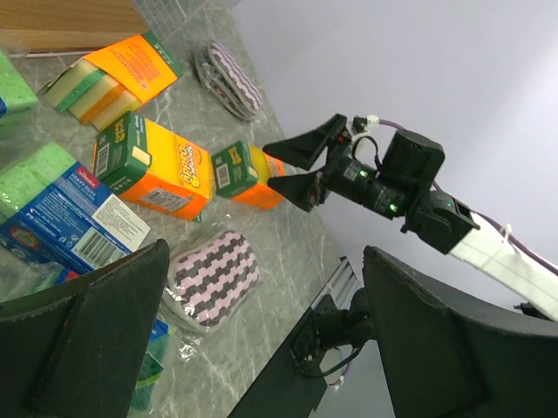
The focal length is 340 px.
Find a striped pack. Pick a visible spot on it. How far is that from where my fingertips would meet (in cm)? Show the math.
Where the fingertips would meet: pixel (264, 251), depth ≈ 14.9 cm
Striped pack: pixel (212, 278), depth ≈ 39.2 cm
Forward = object depth − fingertip depth = 39.2 − 14.9 = 24.3 cm
Right of the fingertips ≈ -6.9 cm
Down from the fingertips ≈ 5.9 cm
Straight-line distance = √(forward² + right² + down²) = √(24.3² + (-6.9)² + 5.9²) = 25.9 cm
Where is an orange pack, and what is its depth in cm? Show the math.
Position in the image: (152, 167)
Edges: (97, 139), (211, 198)
Apparent size = √((211 − 97)² + (198 − 139)²) = 128 px
Real size ≈ 14.4 cm
Depth = focal length × real size ÷ apparent size = 340 × 14.4 ÷ 128 = 38.2 cm
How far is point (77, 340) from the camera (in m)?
0.084
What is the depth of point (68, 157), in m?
0.293
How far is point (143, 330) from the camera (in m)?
0.124
